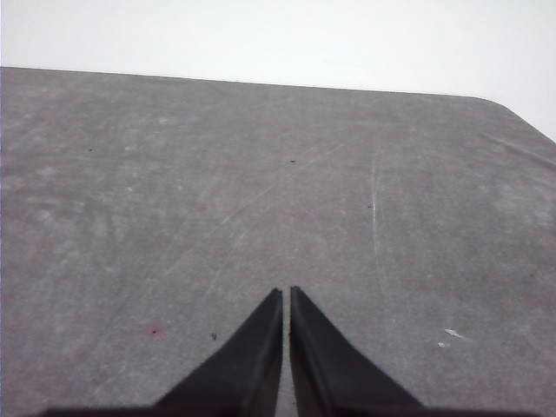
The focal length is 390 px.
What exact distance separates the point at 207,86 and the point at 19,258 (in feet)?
1.44

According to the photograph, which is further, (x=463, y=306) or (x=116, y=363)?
(x=463, y=306)

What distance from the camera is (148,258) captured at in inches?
11.76

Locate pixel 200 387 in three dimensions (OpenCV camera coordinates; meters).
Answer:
(-0.015, 0.033, 0.072)

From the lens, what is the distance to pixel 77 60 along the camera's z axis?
66.3 cm

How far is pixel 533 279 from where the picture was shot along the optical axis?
31.2 centimetres

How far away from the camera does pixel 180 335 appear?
9.60 inches

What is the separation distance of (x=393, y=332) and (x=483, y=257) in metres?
0.12

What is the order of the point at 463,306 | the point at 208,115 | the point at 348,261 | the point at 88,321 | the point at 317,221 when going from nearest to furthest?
the point at 88,321, the point at 463,306, the point at 348,261, the point at 317,221, the point at 208,115

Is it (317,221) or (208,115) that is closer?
(317,221)

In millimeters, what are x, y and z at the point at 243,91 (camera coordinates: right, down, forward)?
(-69, -190, 644)

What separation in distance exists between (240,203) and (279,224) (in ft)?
0.15

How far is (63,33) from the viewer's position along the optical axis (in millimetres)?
641

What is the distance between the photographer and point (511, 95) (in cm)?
71.1

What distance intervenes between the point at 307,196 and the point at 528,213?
222 mm

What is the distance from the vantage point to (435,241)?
13.52 inches

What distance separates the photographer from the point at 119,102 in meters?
0.56

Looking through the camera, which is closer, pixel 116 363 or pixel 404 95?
pixel 116 363

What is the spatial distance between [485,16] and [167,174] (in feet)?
1.89

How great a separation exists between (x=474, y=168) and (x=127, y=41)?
0.56 m

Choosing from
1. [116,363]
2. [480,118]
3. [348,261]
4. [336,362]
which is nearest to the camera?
[336,362]

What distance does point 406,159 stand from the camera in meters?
0.48

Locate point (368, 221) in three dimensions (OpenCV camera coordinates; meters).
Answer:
(0.077, 0.013, 0.362)
